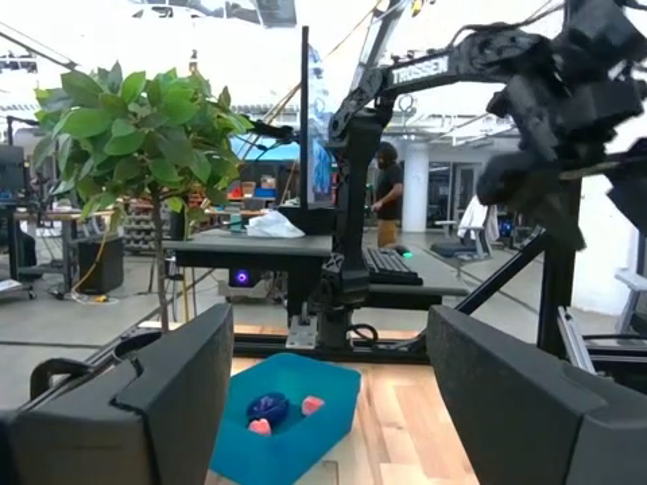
Operator: Let me know the depth of point (558, 45). Roughly is fine. Say it as you would aloud.
Robot: four hundred forty millimetres
Operator: Looking at this photo, would you say point (461, 121) is nearer to the camera than point (604, 249)? (Y/N)
Robot: N
Operator: I'd like the distance from the camera to point (227, 247). Roughly is fine. Say it as you would aloud.
Robot: one thousand two hundred millimetres
Operator: distance from camera to point (440, 65)? Roughly is fine. Say it as you would aloud.
Robot: five hundred fifty-eight millimetres
Operator: Distance between point (558, 45) and point (605, 124) please
Roughly is fine. Say it as you would aloud.
Robot: ninety-six millimetres
Operator: Can you estimate how far point (461, 121) is from point (440, 65)? Roughly is fine. Say it as you would aloud.
Robot: four thousand six hundred eighty-eight millimetres
Operator: Say how far point (227, 247) is from point (604, 249). Roughly is fine. Say it as you would aloud.
Robot: three thousand five hundred seventy millimetres
Operator: Compute the depth of point (605, 124) in camera coordinates. Roughly is fine. Say it as you would aloud.
Robot: four hundred five millimetres
